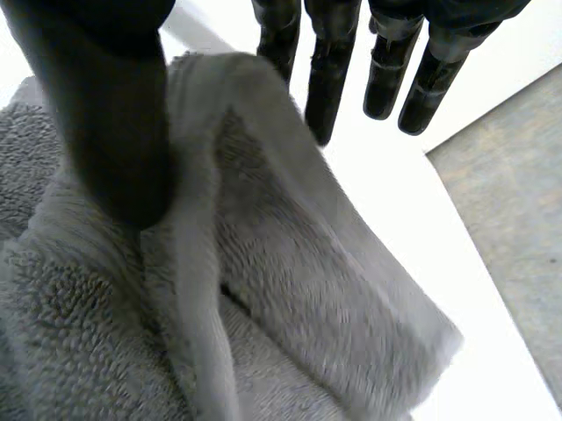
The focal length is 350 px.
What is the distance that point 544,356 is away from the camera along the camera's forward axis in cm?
54.1

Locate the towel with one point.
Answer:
(290,289)

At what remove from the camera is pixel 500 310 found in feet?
1.909

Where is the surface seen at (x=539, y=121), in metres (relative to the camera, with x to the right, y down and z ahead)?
(0.531, -0.175, 0.694)

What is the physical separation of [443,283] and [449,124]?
1.565ft

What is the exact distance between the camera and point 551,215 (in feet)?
2.006

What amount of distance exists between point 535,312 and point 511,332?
0.059 meters

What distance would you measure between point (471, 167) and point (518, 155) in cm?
9.3

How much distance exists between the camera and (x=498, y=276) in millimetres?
636

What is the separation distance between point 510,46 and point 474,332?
55.5 cm

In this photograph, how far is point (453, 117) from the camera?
2.554 feet

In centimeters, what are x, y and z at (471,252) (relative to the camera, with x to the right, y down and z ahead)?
(36.8, 8.4, 65.2)

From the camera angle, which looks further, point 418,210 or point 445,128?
point 445,128

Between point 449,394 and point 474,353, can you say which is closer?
point 449,394

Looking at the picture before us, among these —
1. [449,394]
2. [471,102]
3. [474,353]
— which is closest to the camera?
[449,394]

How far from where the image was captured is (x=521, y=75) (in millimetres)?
711

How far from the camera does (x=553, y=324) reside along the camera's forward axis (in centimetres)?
55.0

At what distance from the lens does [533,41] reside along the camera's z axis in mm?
655
